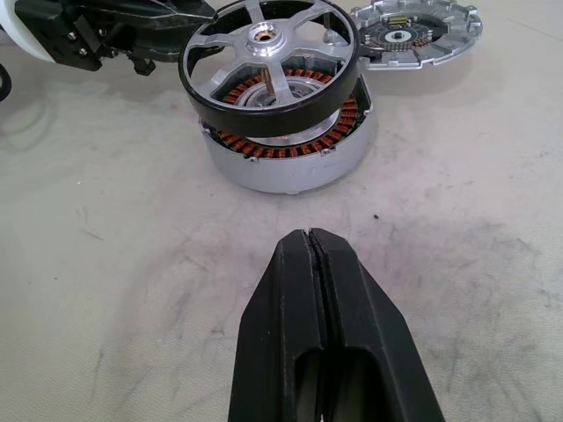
1. Which has the larger depth value, the point at 282,186 or the point at 536,383?
The point at 282,186.
2. Who's farther from the camera here, the point at 207,195 or the point at 67,146?
The point at 67,146.
3. Quick one: the point at 501,338 or the point at 140,35, which is farther out from the camera?
The point at 140,35.
4. How far is the point at 450,353 to the point at 67,146 in centimeters?
24.7 cm.
5. How far back from the lens is the point at 450,353 in centimeters?
13.2 cm.
6. What's the spatial distance between the point at 282,186 and the point at 501,338 in centimeters?
11.2 cm.
